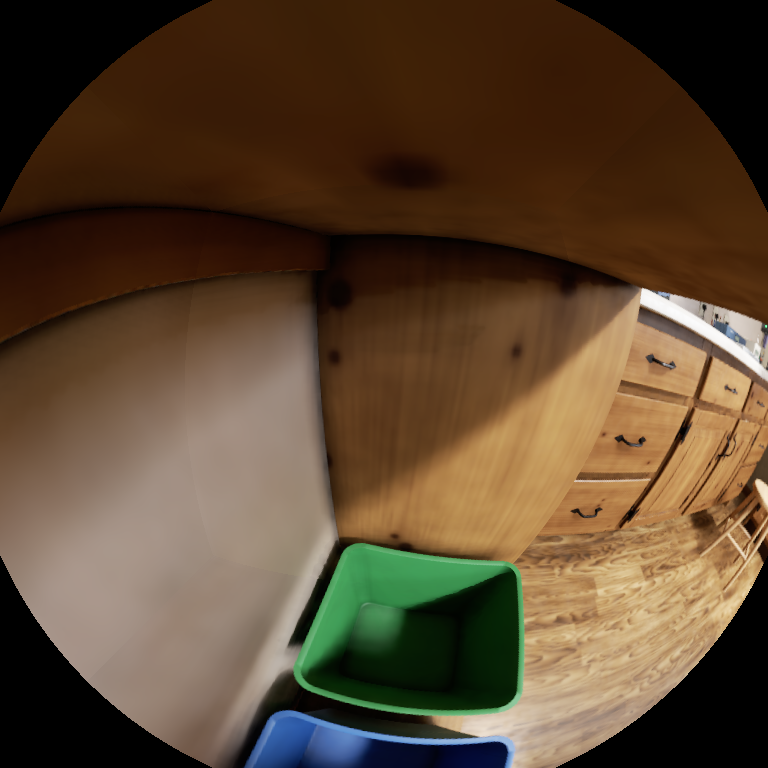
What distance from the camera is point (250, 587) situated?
18.4cm

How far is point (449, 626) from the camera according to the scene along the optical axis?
0.444m

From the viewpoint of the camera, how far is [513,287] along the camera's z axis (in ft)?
0.740

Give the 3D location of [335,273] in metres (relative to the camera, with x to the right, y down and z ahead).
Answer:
(-0.054, -0.124, 0.262)

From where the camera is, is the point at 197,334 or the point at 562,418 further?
the point at 562,418

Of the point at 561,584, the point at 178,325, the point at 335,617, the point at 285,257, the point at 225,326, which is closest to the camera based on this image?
the point at 178,325

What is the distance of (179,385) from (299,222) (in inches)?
5.88

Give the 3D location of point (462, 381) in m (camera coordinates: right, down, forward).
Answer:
(0.090, -0.003, 0.280)

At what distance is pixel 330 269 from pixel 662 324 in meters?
0.728

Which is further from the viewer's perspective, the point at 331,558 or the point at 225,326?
the point at 331,558

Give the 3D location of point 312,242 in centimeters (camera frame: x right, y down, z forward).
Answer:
(-6.9, -13.6, 21.2)

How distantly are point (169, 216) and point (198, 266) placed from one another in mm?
34

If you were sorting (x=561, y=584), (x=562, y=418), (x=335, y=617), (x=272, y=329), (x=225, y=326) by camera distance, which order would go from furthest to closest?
(x=561, y=584) > (x=335, y=617) > (x=562, y=418) > (x=272, y=329) > (x=225, y=326)

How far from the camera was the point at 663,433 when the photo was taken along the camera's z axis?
0.394 metres

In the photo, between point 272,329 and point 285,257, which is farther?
point 272,329

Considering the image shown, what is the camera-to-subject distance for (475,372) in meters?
0.272

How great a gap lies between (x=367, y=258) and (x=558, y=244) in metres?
0.188

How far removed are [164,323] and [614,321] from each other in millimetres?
409

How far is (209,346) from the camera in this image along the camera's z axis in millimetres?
143

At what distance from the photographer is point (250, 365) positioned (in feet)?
0.625

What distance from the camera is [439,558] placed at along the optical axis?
390 millimetres

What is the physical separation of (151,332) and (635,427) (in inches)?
33.75

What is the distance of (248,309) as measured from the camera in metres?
0.176
